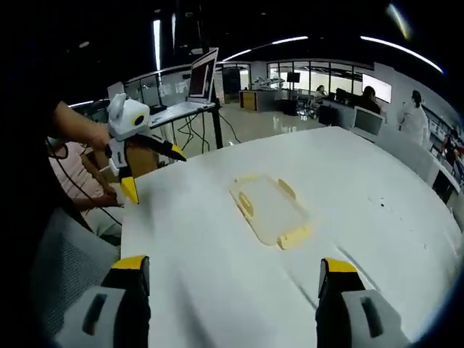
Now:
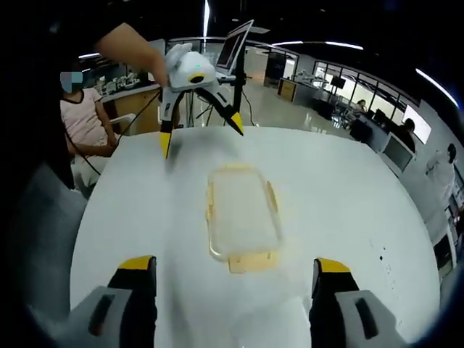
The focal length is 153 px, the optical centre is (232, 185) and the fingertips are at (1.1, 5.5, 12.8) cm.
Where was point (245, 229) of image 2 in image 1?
[278, 217]
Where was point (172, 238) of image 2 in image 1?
[224, 243]
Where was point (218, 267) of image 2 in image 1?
[271, 249]
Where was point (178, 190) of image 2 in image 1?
[209, 208]
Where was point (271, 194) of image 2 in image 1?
[285, 188]
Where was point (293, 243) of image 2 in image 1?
[316, 217]
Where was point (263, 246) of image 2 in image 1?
[295, 226]
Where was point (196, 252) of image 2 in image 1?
[248, 246]
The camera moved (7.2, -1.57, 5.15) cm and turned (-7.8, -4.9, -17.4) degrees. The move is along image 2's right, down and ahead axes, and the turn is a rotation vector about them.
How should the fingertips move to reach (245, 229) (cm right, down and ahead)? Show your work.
In image 1: (278, 217)
Lens distortion: small
Without the rotation = (278, 217) rotated by (7.8, 4.9, 17.4) degrees = (282, 211)
Parallax in x = 282 - 245 = 37 px
Pixels from centre = 282 - 232 = 50 px
Depth = (focal length * move right - pixels from centre * move ahead) / parallax = (153 * 7.2 - 50 * 5.15) / 37 = (1101.6 - 257.5) / 37 = 844.1 / 37 = 22.8 cm
Right of the camera = (x - centre x) * depth / focal length = (245 - 232) * 22.8 / 153 = 1.9 cm
Down from the camera = (y - centre y) * depth / focal length = (229 - 185) * 22.8 / 153 = 6.6 cm
Offset = (right, down, depth) - fingertips = (1.9, 6.6, 22.8) - (1.1, 5.5, 12.8) = (0.8, 1.1, 10.0) cm
If I closed now, would that point be between the fingertips? no
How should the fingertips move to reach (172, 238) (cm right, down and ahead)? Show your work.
In image 1: (224, 243)
Lens distortion: too large to triangulate
Depth: about 19.8 cm
Right of the camera: about -8.7 cm
Down from the camera: about 7.5 cm
Offset = (right, down, depth) - fingertips = (-8.7, 7.5, 19.8) - (1.1, 5.5, 12.8) = (-9.8, 2.0, 7.0) cm
If I closed now, would that point be between the fingertips? no
